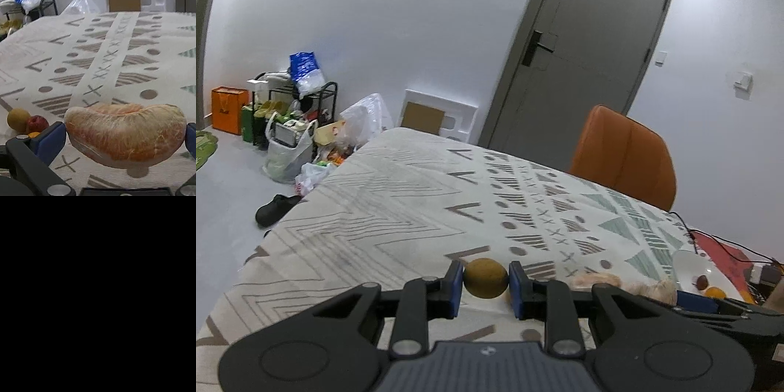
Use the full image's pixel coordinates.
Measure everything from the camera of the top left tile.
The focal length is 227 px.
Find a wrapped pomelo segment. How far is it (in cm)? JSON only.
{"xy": [126, 135], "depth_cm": 11.0}
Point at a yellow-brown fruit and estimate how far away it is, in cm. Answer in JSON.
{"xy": [18, 119], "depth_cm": 21.1}
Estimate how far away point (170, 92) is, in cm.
24.4
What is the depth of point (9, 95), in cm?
26.4
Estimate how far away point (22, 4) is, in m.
1.623
